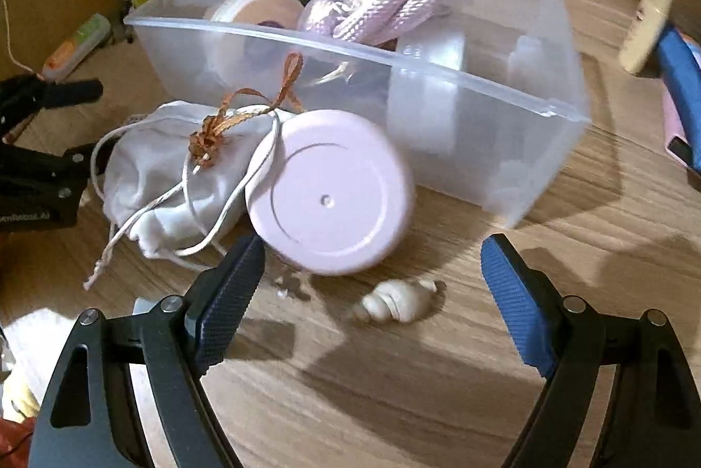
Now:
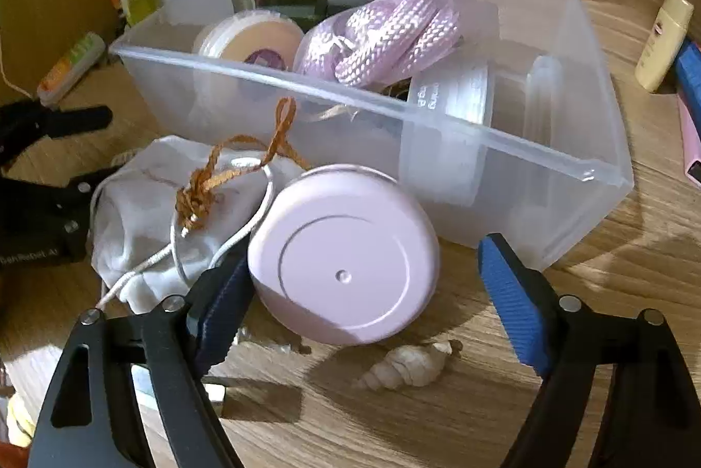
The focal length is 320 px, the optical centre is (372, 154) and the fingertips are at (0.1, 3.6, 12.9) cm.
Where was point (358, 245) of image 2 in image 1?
[340, 172]
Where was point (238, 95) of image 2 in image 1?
[245, 61]
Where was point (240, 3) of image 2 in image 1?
out of view
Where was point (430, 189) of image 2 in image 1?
[413, 137]
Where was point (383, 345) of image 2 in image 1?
[369, 277]
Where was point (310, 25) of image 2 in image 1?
out of view
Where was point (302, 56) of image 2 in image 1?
[304, 20]
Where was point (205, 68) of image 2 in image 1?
[217, 30]
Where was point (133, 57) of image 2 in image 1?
[146, 26]
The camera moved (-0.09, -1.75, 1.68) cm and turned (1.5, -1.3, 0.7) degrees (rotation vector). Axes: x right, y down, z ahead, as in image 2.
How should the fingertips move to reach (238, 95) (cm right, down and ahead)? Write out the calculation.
Same point in image 1: (245, 61)
Lens distortion: too large to triangulate
Depth ≈ 11.9 cm
Right of the camera ≈ -5.3 cm
Down from the camera ≈ -2.3 cm
Offset = (right, down, depth) − fingertips = (-5.3, -2.3, 11.9) − (0.1, 3.6, 12.9) = (-5.4, -5.9, -1.0) cm
Between the fingers? no
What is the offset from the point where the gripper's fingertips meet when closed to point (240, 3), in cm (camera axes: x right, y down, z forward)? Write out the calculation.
Same point in image 1: out of view, so can't triangulate
Depth ≈ 23.3 cm
Right of the camera ≈ -11.2 cm
Down from the camera ≈ -12.8 cm
Offset = (right, down, depth) − fingertips = (-11.2, -12.8, 23.3) − (0.1, 3.6, 12.9) = (-11.3, -16.4, 10.4) cm
Between the fingers? no
